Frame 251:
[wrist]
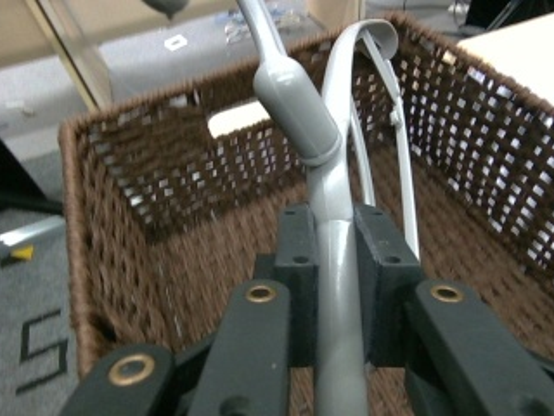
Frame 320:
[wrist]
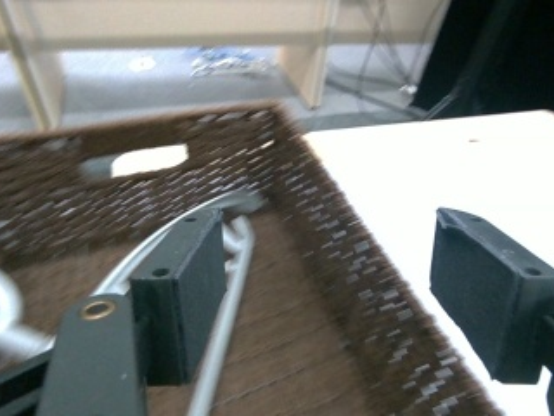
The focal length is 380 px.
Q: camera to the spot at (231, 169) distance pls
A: 14.4 in.
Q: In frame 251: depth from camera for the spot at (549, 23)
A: 21.2 in.
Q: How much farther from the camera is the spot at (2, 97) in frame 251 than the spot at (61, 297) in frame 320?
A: 63.6 in.
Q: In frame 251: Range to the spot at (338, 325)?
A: 3.3 in.
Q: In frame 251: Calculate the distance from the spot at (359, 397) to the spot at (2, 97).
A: 93.5 in.
